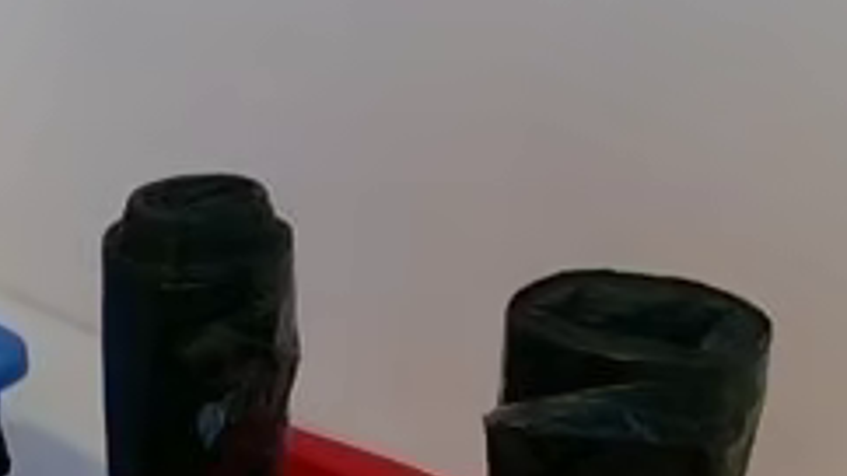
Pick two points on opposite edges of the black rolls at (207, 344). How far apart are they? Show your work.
Actual size ≈ 4.1 cm
Endpoints: (103, 344), (299, 344)
Apparent size = 299 - 103 = 196 px
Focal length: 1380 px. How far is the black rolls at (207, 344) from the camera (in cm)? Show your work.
Depth = focal length · actual size / apparent size = 1380 · 4.1 / 196 = 28.9 cm
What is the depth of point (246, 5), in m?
0.459
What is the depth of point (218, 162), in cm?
49.4
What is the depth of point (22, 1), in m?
0.522
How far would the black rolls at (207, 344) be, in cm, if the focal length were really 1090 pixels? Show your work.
Depth = focal length · actual size / apparent size = 1090 · 4.1 / 196 = 22.8 cm
